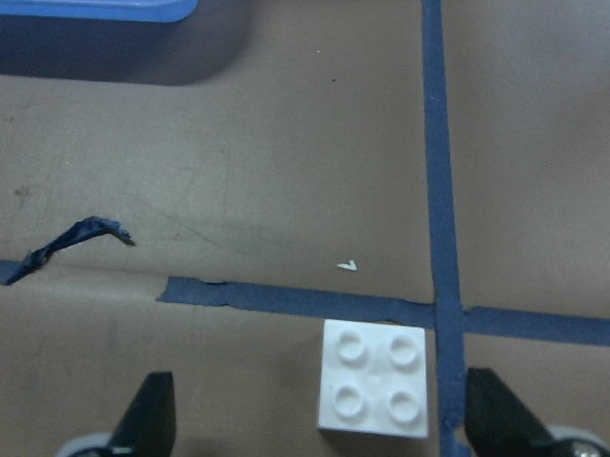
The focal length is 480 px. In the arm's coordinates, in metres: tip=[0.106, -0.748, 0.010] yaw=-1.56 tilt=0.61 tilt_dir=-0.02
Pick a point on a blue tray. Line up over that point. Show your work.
Blue tray: pixel (74, 2)
Spot straight below the gripper: (317, 382)
Gap right in the picture ≈ -0.096 m
Gap up in the picture ≈ 0.150 m
Picture right, in the arm's axes = (cos(yaw), sin(yaw)) = (cos(-1.56), sin(-1.56)) = (0.011, -1.000)
Picture up, in the arm's axes = (-sin(yaw), cos(yaw)) = (1.000, 0.011)
Move = gap right * picture right + gap up * picture up = -0.096 * (0.011, -1.000) + 0.150 * (1.000, 0.011) = (0.149, 0.098) m
Target = tip + move = (0.106, -0.748) + (0.149, 0.098) = (0.255, -0.650) m
Length of the move = sqrt(0.149^2 + 0.098^2) = 0.178 m
Lined up before moving (within 0.02 m)? 0.178 >= 0.02, so no
